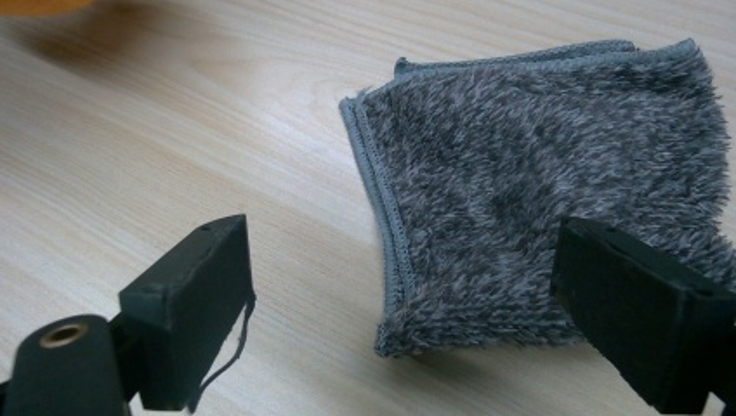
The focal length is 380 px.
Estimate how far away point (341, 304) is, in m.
0.16
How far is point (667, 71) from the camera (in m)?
0.16
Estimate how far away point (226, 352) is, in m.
0.15
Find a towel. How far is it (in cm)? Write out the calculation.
Location: (556, 174)
Edges: (373, 212), (727, 178)
Apparent size = √((727 - 373)² + (212 - 178)²) = 356 px
Actual size ≈ 13.8 cm
Distance = focal length × actual size / apparent size = 380 × 13.8 / 356 = 14.7 cm
